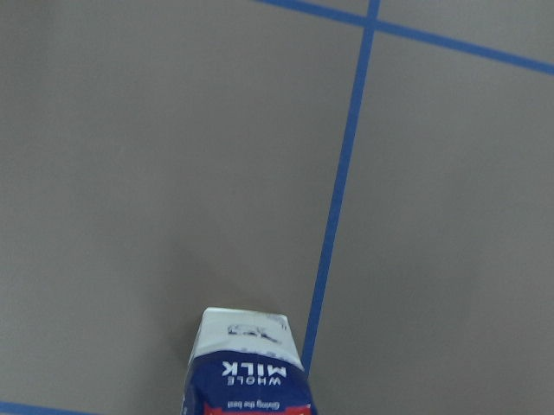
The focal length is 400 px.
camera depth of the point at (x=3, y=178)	0.341 meters
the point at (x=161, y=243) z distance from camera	0.356 meters
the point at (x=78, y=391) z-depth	0.352 meters
